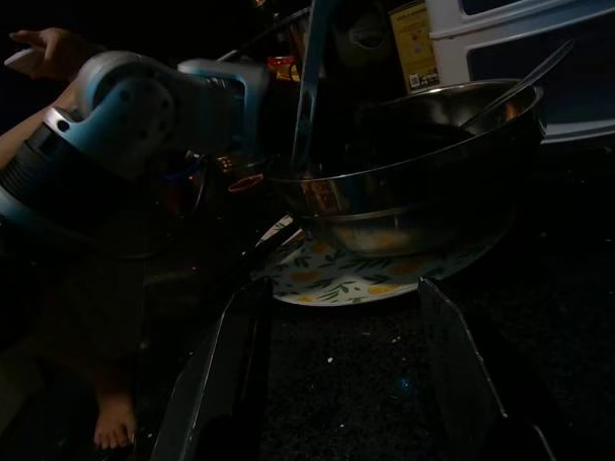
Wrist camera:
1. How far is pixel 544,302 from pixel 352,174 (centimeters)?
10.5cm.
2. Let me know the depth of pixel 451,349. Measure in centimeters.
8.6cm.
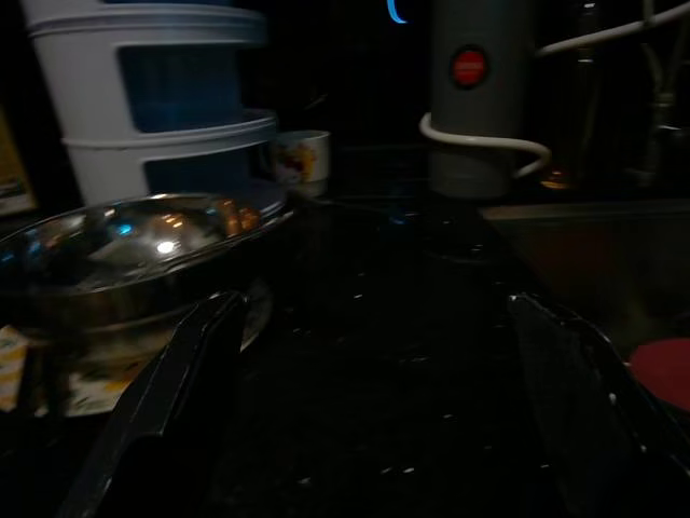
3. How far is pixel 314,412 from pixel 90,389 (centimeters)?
13.2cm.
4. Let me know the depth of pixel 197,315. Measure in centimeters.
8.7cm.
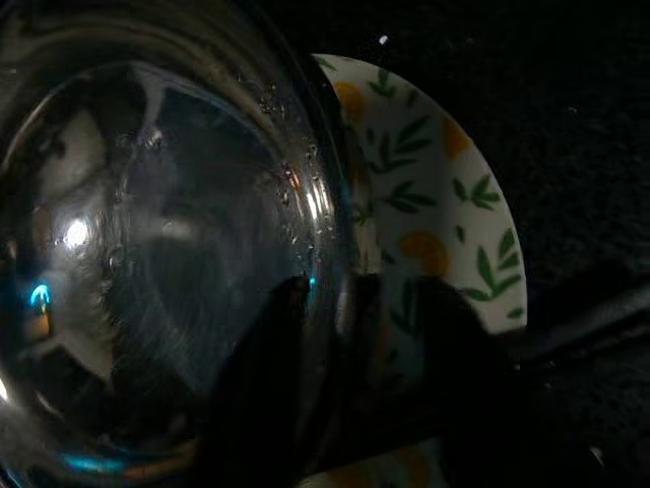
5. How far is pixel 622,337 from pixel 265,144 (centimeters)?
11.3cm.
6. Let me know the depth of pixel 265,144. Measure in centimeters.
11.6cm.
